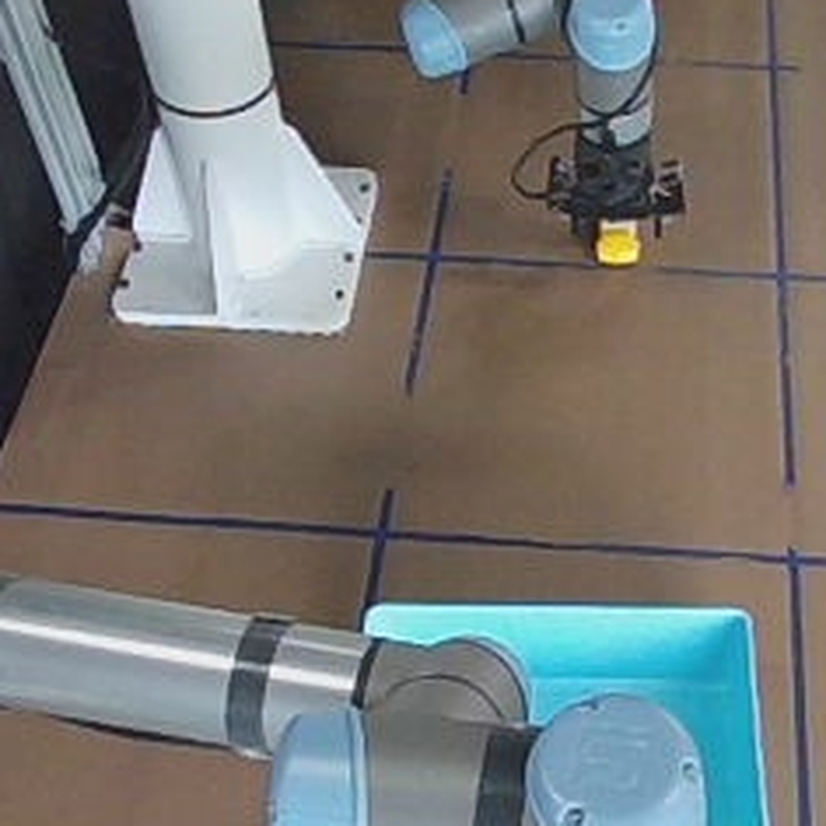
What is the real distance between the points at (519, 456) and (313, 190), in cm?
39.2
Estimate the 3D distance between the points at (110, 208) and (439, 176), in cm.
38.7
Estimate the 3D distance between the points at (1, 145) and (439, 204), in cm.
49.1
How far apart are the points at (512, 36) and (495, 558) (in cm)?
51.1
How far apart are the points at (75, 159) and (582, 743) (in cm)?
111.2
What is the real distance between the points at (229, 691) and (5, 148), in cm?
102.4
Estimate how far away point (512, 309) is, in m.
1.433
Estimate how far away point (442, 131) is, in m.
1.621
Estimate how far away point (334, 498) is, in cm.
128.0
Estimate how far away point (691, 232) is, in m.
1.508
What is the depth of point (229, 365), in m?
1.386
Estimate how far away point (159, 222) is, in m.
1.465
